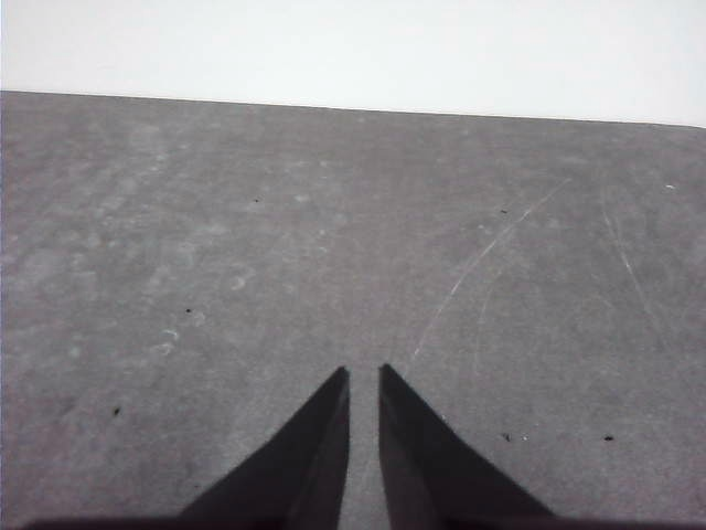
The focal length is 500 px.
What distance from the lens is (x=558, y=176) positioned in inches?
20.72

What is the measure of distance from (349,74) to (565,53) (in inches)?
10.42

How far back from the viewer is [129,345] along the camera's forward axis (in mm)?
290

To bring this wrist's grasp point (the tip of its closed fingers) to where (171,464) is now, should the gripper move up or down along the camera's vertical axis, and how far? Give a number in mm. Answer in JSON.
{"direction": "down", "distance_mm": 63}

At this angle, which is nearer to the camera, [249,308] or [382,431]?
[382,431]

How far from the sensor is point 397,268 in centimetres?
37.1

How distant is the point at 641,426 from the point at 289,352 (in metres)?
0.195

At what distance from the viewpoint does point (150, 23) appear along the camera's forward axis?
24.32 inches

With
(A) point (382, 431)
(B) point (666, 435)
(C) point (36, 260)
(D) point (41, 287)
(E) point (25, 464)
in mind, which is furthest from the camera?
(C) point (36, 260)

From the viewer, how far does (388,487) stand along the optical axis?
10.7 cm

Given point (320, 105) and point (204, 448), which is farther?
point (320, 105)

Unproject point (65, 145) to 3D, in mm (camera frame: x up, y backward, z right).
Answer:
(125, -529, -313)

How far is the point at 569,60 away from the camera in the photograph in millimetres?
609

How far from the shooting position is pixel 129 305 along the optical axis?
320mm

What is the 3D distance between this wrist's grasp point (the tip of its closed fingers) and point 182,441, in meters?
0.156

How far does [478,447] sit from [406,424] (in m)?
0.174

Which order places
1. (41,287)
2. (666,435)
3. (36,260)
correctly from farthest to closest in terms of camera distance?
(36,260)
(41,287)
(666,435)

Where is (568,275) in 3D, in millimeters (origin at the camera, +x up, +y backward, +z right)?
(-9, -376, 156)

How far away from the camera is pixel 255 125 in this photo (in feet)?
2.030

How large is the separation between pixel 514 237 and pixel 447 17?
0.322m

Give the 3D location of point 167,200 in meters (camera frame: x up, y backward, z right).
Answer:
(0.056, -0.440, -0.171)

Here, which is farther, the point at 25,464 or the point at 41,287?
the point at 41,287

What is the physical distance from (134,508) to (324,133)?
0.479 m

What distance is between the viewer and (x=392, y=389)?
0.352ft

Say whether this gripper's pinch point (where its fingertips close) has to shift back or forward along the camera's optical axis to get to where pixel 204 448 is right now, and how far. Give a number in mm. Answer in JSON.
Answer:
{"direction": "forward", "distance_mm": 114}

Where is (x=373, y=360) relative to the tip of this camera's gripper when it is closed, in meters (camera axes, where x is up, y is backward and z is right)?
(-0.027, -0.169, 0.006)

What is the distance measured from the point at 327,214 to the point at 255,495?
0.371m
